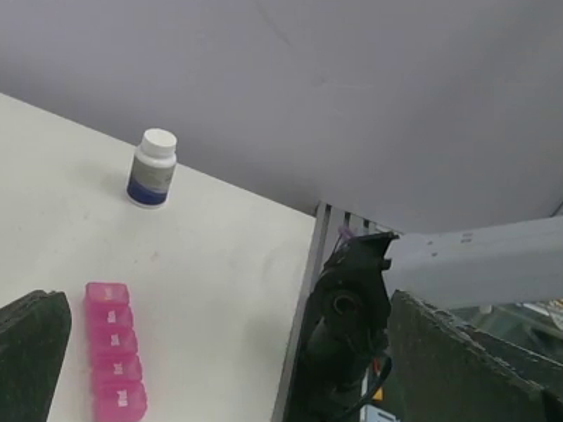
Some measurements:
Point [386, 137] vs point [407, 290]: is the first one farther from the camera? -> yes
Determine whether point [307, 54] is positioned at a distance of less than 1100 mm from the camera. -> yes
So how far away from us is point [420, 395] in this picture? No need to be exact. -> 124 mm
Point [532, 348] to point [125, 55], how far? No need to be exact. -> 657 mm
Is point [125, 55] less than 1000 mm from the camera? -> yes
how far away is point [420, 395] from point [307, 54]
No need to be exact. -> 643 mm
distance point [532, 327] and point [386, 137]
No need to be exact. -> 317 mm
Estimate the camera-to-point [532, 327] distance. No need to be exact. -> 756 mm
